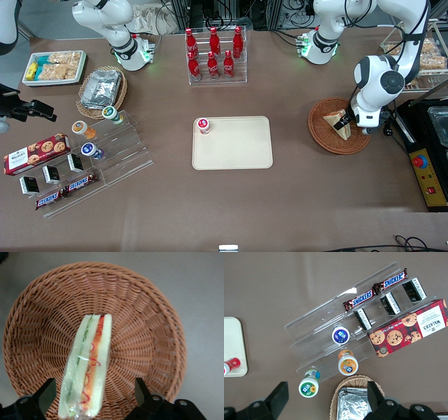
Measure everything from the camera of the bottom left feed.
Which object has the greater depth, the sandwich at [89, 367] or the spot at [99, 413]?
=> spot at [99, 413]
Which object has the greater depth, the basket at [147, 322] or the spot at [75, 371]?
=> basket at [147, 322]
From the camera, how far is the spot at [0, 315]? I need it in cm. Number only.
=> 26.7
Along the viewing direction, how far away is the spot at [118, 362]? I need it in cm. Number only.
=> 25.5
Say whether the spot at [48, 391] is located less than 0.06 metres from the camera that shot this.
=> No
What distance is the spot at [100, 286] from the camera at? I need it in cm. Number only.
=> 21.9
